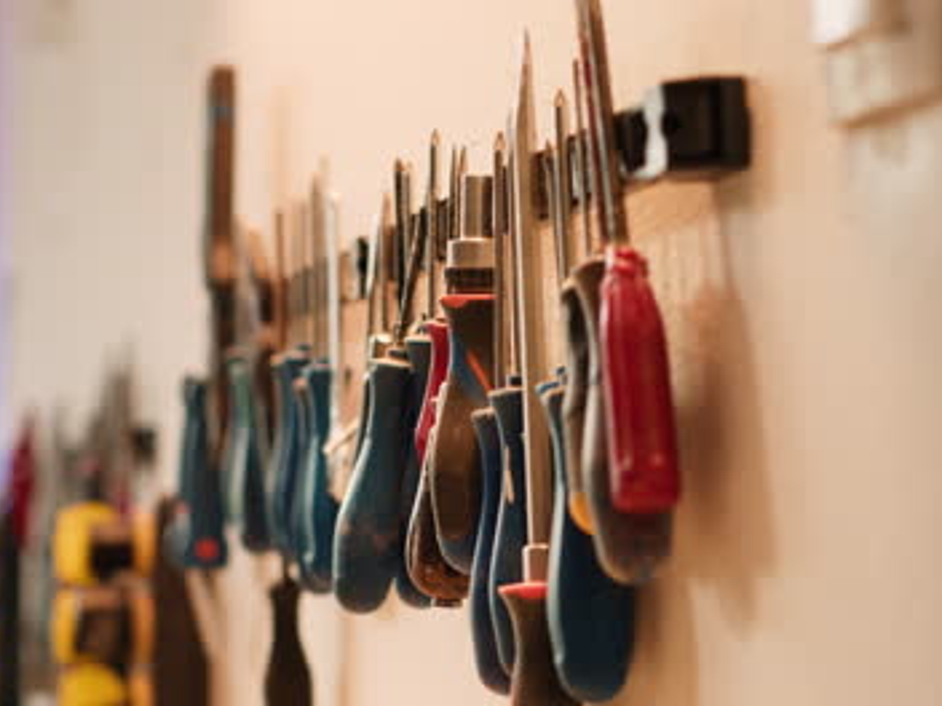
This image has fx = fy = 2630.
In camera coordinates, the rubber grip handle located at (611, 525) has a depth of 84.0 cm.
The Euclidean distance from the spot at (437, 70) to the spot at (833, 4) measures 44.2 cm.
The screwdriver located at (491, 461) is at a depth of 98.2 cm.
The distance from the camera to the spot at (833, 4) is 77.7 cm.
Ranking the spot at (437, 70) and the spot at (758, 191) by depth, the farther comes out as the spot at (437, 70).
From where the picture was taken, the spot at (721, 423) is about 86.7 cm away.
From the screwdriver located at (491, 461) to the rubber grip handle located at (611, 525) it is 14.8 cm.
